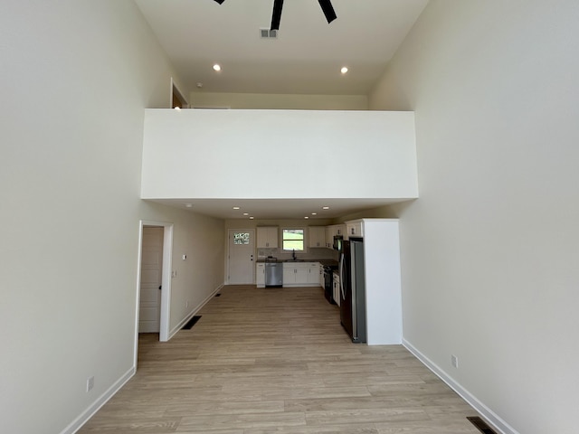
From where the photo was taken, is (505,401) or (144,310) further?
(144,310)

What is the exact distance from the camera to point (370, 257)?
12.6 ft

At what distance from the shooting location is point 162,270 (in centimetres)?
401

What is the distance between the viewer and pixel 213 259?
7.05 m

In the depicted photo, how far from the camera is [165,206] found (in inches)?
152

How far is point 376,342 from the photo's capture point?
3734mm

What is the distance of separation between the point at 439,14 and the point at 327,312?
5.43m

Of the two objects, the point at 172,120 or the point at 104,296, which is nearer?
the point at 104,296

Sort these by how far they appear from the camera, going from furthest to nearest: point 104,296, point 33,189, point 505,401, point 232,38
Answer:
point 232,38, point 104,296, point 505,401, point 33,189

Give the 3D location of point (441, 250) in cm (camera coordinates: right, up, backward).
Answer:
(187, -41, -284)

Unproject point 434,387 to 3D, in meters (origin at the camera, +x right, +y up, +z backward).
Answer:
(1.67, -1.97, -2.67)

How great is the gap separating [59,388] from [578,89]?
4.39 metres

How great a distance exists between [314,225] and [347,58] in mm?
5442

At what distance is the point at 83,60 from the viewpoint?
214 cm

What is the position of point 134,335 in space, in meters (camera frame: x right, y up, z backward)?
(-2.02, -1.55, -3.02)

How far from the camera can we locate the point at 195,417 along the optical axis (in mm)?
2248

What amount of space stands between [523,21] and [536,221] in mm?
1577

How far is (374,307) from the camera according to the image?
12.4ft

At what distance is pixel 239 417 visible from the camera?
7.38 ft

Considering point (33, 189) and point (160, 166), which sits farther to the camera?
point (160, 166)

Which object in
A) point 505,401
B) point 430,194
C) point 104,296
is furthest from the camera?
point 430,194

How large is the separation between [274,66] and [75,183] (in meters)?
3.95

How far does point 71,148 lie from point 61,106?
0.34 metres
